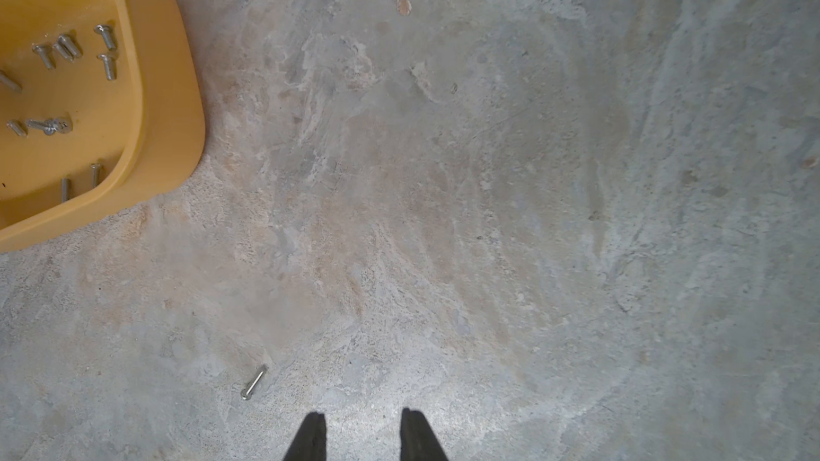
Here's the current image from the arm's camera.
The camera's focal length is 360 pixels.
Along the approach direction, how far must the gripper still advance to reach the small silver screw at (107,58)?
219 mm
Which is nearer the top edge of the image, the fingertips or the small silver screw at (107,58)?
the small silver screw at (107,58)
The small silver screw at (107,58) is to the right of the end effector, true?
nope
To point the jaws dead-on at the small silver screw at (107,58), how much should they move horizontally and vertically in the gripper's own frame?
left 189 mm and up 72 mm
